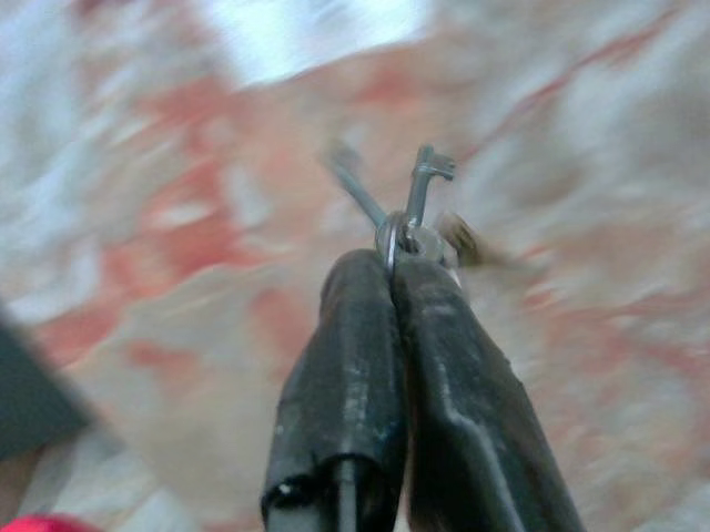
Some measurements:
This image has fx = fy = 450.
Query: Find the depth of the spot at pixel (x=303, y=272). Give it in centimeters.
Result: about 29.4 centimeters
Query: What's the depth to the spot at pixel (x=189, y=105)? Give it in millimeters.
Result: about 240 millimeters
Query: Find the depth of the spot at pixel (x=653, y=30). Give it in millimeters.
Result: about 317 millimeters
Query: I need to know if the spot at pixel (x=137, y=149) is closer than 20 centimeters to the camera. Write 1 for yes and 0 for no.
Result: 0
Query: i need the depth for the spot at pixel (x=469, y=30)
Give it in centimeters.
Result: about 27.5 centimeters
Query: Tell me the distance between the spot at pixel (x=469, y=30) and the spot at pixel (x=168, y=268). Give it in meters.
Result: about 0.234 meters
